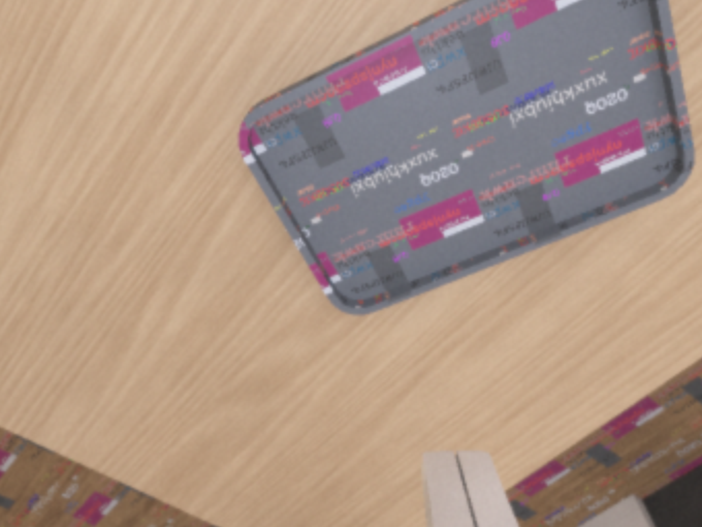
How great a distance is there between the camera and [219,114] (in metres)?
0.263

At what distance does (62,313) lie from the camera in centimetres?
31.9

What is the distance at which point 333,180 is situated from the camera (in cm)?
27.7

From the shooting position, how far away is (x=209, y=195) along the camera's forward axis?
0.283 meters

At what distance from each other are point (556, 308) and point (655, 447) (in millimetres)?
1318

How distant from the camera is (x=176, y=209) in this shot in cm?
28.7

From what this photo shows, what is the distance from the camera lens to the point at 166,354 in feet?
1.101

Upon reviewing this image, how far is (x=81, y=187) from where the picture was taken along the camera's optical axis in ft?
0.919

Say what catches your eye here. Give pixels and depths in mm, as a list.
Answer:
- tray [482, 127]: 264 mm

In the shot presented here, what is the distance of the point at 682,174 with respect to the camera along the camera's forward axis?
0.269 meters

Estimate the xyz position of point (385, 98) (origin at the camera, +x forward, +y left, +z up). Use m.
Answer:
(0.257, -0.015, 0.074)

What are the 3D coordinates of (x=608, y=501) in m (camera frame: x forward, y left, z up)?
(1.506, -0.673, -0.622)
